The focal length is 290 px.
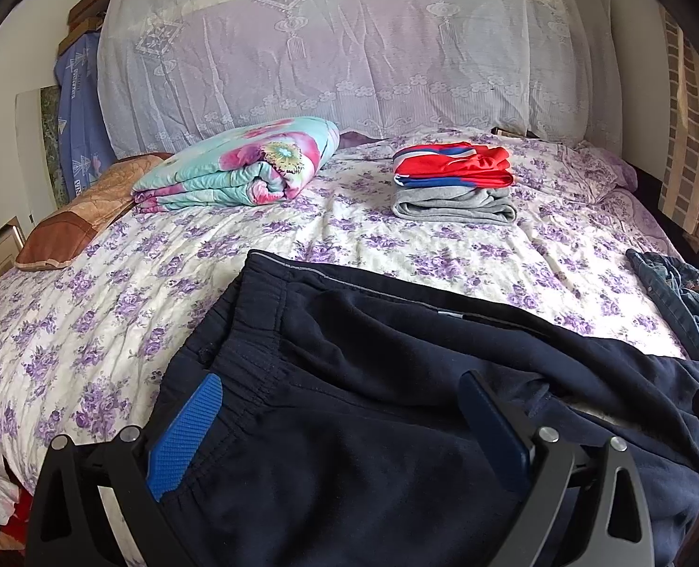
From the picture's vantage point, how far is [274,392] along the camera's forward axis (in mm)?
186

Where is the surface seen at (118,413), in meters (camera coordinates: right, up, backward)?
(-0.196, -0.109, -0.169)

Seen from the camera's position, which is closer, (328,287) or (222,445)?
(222,445)

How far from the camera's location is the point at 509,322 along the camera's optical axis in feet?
0.758

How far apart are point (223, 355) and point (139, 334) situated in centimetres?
14.5

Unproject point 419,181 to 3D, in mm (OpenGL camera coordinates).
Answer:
(119, 172, -455)

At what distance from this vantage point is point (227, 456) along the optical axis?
0.150 m

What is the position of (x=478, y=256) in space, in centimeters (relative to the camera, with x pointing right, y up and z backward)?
(17.5, 3.7, -36.6)

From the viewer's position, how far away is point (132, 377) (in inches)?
7.99

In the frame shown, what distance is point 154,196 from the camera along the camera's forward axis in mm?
545

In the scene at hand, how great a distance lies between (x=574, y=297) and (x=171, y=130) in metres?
1.185

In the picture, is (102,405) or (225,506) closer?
(225,506)

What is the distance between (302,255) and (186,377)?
0.759 ft

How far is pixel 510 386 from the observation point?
174 mm

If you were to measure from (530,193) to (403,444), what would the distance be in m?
0.651

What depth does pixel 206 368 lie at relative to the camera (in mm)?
194

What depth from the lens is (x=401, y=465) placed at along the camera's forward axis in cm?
14.2

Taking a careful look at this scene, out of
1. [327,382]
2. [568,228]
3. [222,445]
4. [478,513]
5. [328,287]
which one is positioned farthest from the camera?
[568,228]

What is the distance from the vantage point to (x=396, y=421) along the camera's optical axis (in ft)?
0.552

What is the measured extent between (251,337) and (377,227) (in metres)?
0.288

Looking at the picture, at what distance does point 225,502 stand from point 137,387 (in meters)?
0.141

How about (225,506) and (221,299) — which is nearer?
(225,506)

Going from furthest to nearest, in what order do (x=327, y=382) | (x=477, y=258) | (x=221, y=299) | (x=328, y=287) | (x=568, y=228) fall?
(x=568, y=228), (x=477, y=258), (x=328, y=287), (x=221, y=299), (x=327, y=382)
